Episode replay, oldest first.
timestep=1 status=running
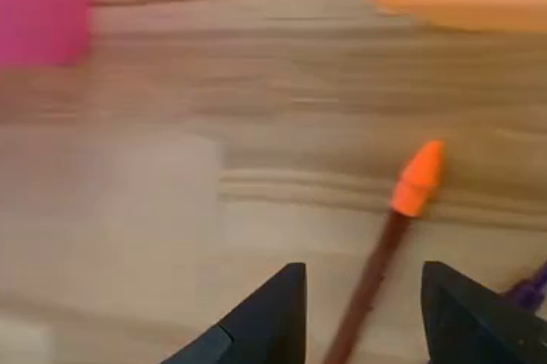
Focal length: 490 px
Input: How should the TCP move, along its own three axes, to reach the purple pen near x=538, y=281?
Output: 58 millimeters right, 23 millimeters down, 40 millimeters forward
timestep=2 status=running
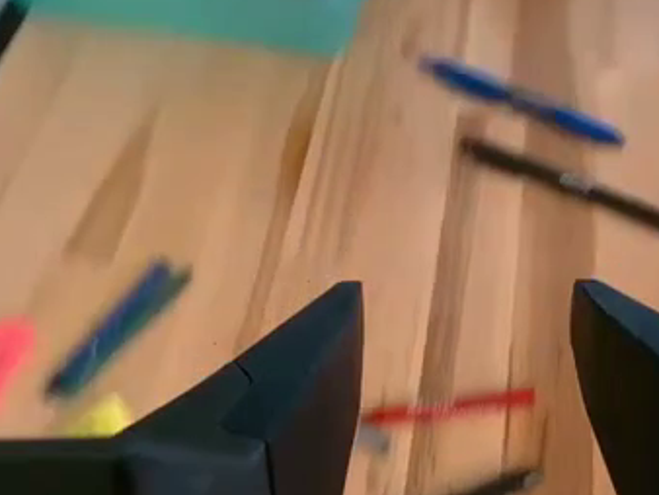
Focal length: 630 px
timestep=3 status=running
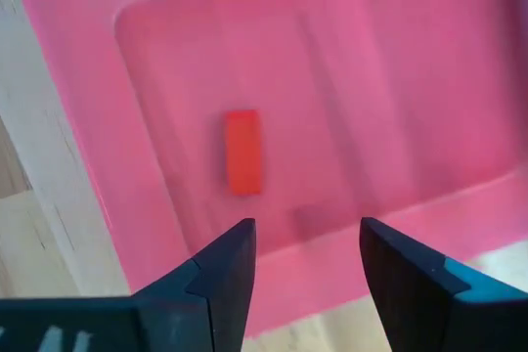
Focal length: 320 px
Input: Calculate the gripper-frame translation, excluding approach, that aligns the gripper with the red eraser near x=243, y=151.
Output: 34 millimeters left, 4 millimeters up
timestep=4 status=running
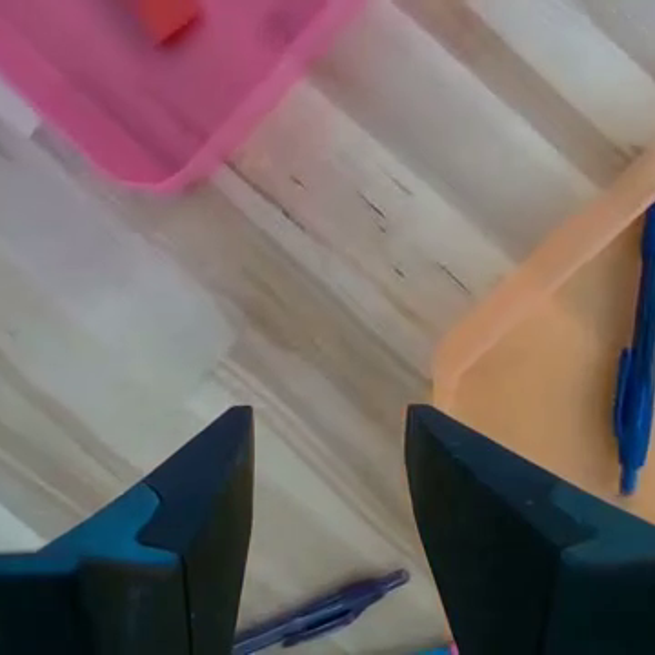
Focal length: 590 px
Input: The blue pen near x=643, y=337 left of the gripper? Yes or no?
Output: no
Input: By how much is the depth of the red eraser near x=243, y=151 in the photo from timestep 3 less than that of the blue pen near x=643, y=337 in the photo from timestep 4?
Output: 49 millimeters
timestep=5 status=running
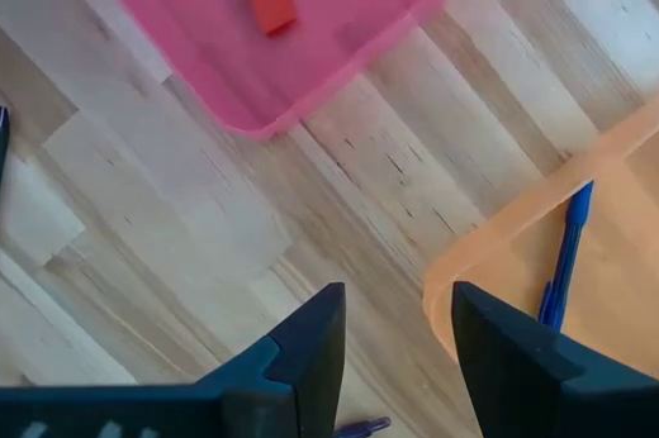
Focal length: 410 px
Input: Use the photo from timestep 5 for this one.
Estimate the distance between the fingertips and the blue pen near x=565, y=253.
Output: 181 millimeters
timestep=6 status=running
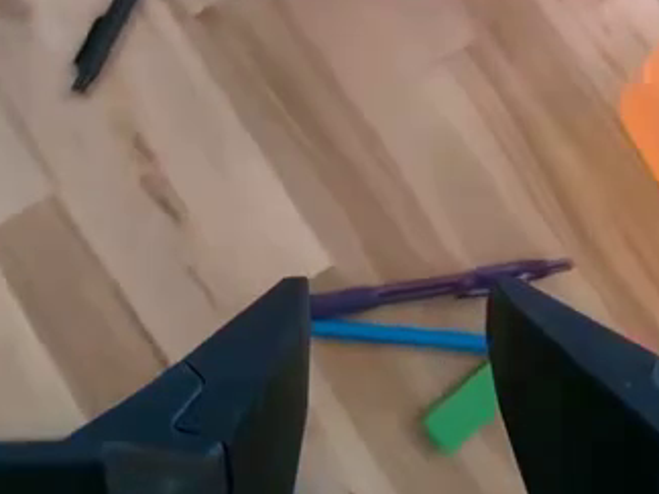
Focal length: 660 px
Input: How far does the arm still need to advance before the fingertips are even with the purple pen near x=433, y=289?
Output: 184 millimeters
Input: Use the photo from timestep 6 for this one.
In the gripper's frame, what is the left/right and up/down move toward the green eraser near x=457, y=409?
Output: 40 millimeters right, 146 millimeters down
